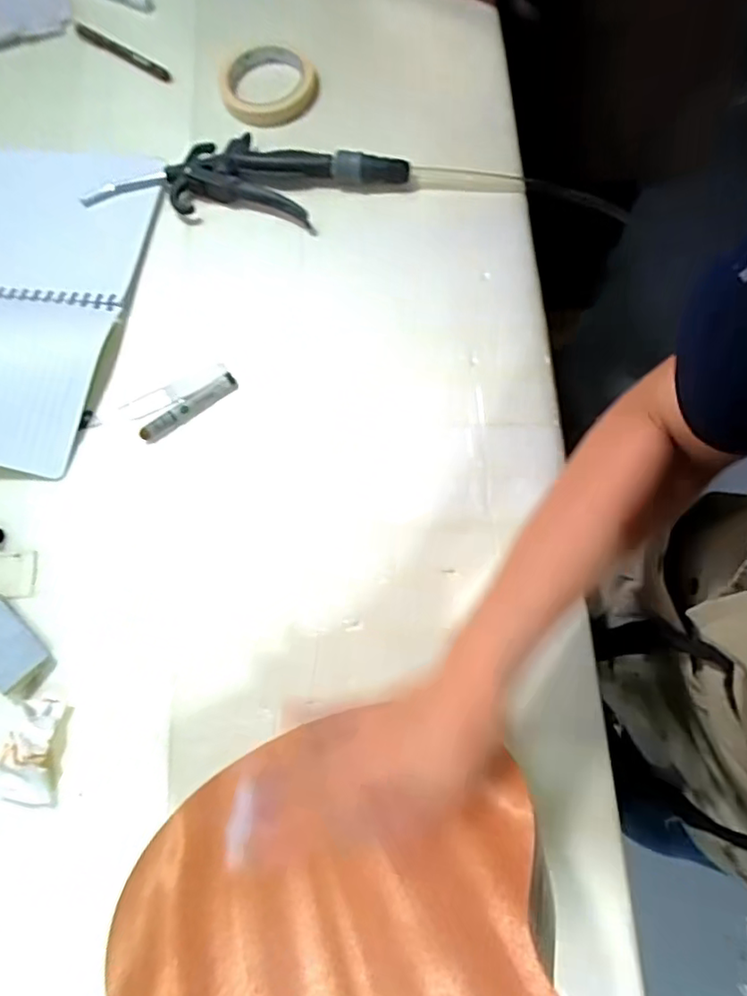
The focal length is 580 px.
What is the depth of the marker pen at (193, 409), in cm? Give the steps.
Edges: (140, 438), (234, 377)
Actual span across the line of sight ≈ 9.7 cm
Span in pixels = sqrt((234 - 140)^2 + (438 - 377)^2) = 112 px
Depth = focal length * actual span / span in pixels = 580 * 9.7 / 112 = 50.2 cm
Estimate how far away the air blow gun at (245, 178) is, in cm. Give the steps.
Edges: (81, 200), (409, 165)
Actual span across the line of sight ≈ 31.8 cm
Span in pixels = sqrt((409 - 81)^2 + (200 - 165)^2) = 330 px
Depth = focal length * actual span / span in pixels = 580 * 31.8 / 330 = 55.9 cm
